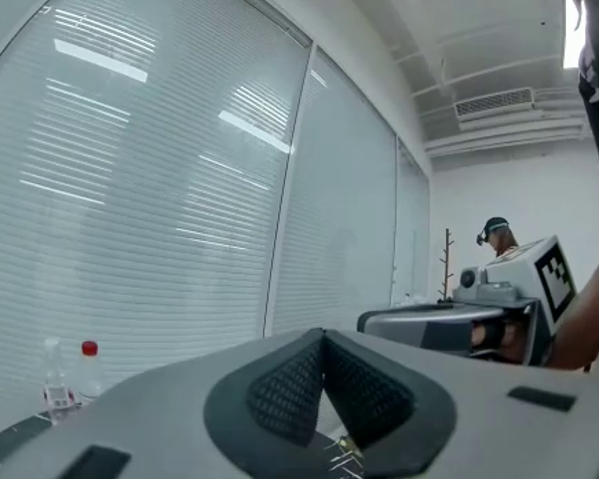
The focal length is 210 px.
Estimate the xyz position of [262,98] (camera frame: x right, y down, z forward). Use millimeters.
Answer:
(-168, -594, 769)

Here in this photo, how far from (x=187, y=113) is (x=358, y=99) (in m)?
1.20

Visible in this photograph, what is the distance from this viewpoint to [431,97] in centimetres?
210.1

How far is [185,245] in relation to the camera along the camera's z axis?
0.61m

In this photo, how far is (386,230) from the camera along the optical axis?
148.4 centimetres

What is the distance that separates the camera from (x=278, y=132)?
0.83m

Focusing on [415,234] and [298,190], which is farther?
[415,234]

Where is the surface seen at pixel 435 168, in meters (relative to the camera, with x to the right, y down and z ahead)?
(1.948, -1.014, 2.509)

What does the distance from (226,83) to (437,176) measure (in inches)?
113.81

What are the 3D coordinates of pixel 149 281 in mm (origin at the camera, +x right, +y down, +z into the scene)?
(-438, 125, 541)

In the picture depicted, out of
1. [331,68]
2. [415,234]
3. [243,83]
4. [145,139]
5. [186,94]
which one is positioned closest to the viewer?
[145,139]

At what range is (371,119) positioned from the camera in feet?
4.50

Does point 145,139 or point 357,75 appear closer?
point 145,139

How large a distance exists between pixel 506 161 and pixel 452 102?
1.10 metres

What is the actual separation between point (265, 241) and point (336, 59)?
1.26 metres

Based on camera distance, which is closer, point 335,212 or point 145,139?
point 145,139

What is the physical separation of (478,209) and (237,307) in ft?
9.54

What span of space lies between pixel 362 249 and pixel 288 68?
3.636 feet

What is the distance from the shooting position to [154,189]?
1.795 ft

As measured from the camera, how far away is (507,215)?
6.053ft

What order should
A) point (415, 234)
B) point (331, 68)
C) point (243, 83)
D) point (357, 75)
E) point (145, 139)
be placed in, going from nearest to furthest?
point (145, 139) → point (243, 83) → point (331, 68) → point (357, 75) → point (415, 234)

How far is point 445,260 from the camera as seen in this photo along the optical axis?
86.78 inches

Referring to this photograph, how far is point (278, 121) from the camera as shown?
0.83 metres
